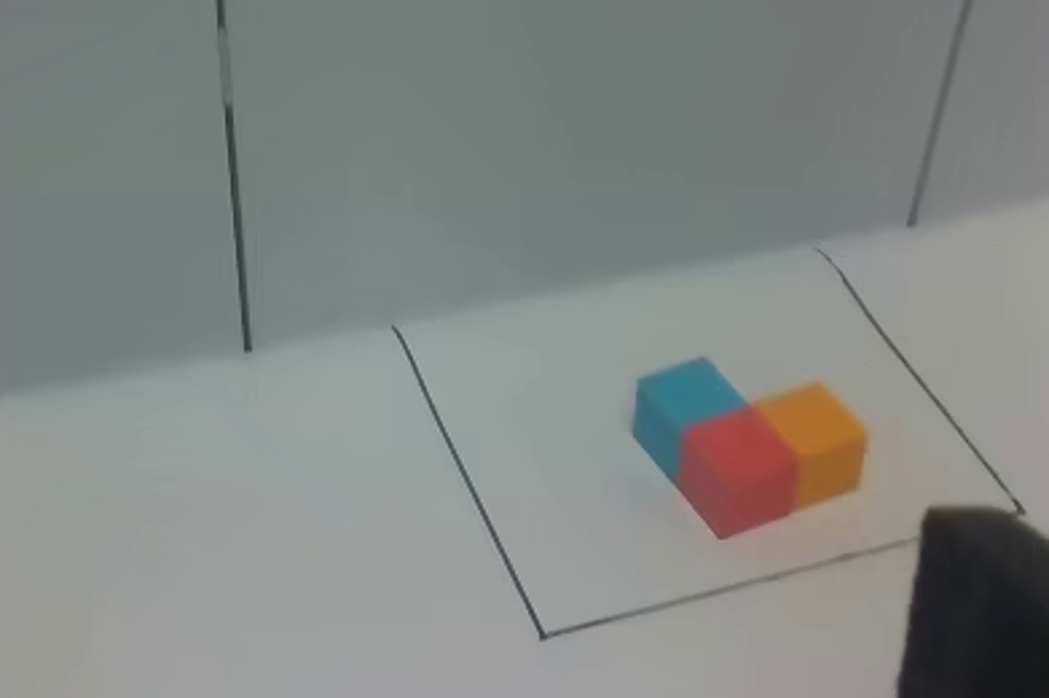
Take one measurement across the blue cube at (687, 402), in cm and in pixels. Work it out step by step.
Actual span ≈ 5.2 cm
Opposite edges: (643, 447), (717, 373)
Span in the image = sqrt((717 - 643)^2 + (447 - 373)^2) = 105 px
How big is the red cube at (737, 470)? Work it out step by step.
Actual span ≈ 5.6 cm
Opposite edges: (681, 492), (789, 451)
Span in the image = sqrt((789 - 681)^2 + (492 - 451)^2) = 116 px
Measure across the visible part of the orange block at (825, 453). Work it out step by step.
Actual span ≈ 5.0 cm
Opposite edges: (798, 390), (841, 491)
Span in the image = sqrt((841 - 798)^2 + (491 - 390)^2) = 110 px
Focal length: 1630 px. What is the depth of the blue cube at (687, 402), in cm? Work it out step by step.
Depth = focal length * actual span / span in the image = 1630 * 5.2 / 105 = 80.7 cm
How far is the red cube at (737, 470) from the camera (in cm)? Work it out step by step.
Depth = focal length * actual span / span in the image = 1630 * 5.6 / 116 = 78.7 cm
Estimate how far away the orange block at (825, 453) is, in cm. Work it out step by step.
Depth = focal length * actual span / span in the image = 1630 * 5.0 / 110 = 74.1 cm
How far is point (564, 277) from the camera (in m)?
0.92
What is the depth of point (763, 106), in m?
0.89
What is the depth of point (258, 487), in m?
0.81
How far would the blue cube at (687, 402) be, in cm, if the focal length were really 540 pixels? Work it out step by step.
Depth = focal length * actual span / span in the image = 540 * 5.2 / 105 = 26.7 cm
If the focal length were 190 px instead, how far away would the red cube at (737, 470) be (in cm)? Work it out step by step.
Depth = focal length * actual span / span in the image = 190 * 5.6 / 116 = 9.2 cm
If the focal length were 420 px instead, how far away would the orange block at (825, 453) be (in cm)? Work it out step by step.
Depth = focal length * actual span / span in the image = 420 * 5.0 / 110 = 19.1 cm
